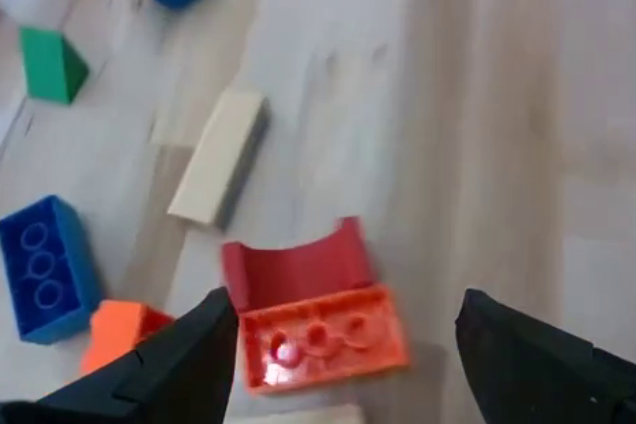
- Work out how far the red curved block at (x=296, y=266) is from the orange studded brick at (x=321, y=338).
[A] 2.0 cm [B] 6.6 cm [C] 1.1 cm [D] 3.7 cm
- [D] 3.7 cm
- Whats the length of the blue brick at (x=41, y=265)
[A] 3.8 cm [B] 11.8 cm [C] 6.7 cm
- [C] 6.7 cm
